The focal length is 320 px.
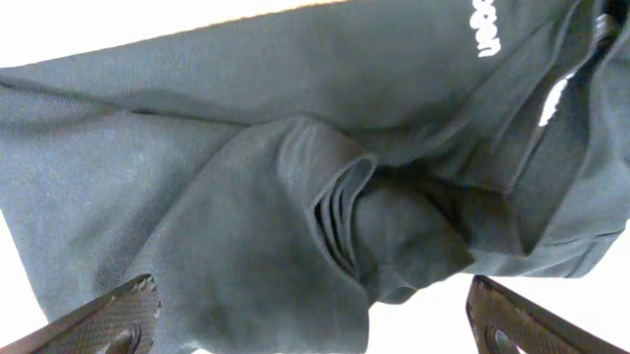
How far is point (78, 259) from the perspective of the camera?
0.149 m

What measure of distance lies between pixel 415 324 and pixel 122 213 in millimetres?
226

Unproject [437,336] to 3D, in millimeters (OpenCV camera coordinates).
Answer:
(103, 135, 268)

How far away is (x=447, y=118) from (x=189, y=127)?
0.451 feet

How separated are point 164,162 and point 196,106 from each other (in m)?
0.031

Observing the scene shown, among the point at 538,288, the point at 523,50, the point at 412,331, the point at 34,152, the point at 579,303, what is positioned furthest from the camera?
the point at 579,303

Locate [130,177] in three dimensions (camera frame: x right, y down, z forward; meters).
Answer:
(-0.084, 0.000, 0.145)

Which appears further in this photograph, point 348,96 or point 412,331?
point 412,331

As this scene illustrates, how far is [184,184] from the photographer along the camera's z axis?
0.152m

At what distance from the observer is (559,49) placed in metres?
0.168

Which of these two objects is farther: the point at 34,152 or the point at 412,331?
the point at 412,331

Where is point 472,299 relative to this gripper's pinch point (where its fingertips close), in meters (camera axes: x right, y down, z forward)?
(0.047, 0.002, -0.003)

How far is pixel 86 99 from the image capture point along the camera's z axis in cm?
14.3

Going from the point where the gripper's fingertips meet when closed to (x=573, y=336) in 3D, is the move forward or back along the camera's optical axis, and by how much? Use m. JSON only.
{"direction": "back", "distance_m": 0.035}

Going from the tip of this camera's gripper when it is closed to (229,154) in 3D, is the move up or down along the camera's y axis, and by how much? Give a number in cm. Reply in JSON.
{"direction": "up", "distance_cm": 4.5}

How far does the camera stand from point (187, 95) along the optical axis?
0.504 ft

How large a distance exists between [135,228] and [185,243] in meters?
0.027

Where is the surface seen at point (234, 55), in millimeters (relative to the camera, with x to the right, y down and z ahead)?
(-39, -60, 155)

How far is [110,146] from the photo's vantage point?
0.141 metres

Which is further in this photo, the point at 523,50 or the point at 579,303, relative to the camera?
the point at 579,303

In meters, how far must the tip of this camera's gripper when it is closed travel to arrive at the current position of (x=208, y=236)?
0.076

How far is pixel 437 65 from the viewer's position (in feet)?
0.573

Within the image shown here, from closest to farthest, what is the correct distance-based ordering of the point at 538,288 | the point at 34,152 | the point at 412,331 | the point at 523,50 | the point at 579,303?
the point at 34,152 < the point at 523,50 < the point at 412,331 < the point at 538,288 < the point at 579,303

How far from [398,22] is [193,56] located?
106 mm

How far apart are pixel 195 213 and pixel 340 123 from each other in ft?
0.289

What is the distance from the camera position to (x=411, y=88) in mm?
178

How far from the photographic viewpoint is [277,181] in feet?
0.511
